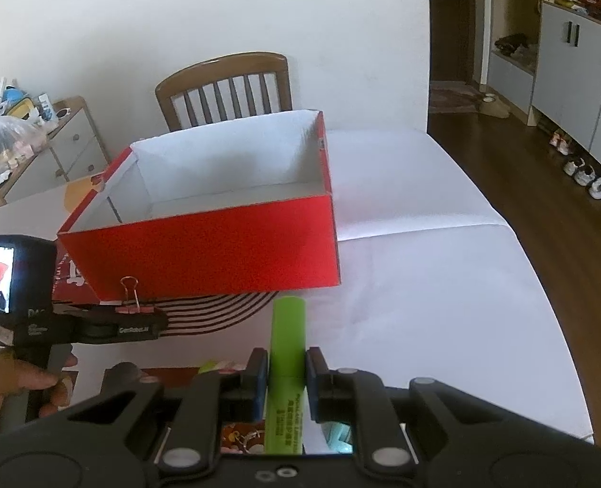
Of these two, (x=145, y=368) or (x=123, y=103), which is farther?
(x=123, y=103)

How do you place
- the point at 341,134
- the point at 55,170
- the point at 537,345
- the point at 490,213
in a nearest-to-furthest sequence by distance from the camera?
the point at 537,345 → the point at 490,213 → the point at 341,134 → the point at 55,170

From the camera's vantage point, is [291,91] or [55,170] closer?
[55,170]

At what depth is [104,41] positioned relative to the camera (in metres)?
0.956

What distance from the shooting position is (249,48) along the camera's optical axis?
3.511 feet

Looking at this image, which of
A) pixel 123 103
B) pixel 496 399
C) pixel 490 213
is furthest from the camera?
pixel 123 103

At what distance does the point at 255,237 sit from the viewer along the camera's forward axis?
11.88 inches

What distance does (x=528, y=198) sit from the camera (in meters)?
1.586

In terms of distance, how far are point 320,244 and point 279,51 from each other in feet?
3.381

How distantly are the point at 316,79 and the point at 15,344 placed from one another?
4.005 ft

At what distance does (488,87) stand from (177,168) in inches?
114.99

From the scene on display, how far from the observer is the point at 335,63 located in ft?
3.730

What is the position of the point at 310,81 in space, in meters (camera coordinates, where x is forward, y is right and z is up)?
(1.179, 0.040, 0.585)

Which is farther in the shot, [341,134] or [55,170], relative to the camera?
[55,170]

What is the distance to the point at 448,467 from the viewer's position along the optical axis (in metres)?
0.049

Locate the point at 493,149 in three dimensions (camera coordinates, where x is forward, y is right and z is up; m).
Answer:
(1.933, 1.202, 0.612)

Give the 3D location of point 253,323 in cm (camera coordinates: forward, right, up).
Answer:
(35.0, -4.8, -8.0)

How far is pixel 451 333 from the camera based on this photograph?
31.3 centimetres

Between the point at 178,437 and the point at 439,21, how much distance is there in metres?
3.110

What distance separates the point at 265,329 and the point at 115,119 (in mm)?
1212

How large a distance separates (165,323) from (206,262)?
0.071m

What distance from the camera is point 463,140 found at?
2024 millimetres

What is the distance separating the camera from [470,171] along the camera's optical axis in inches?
70.08
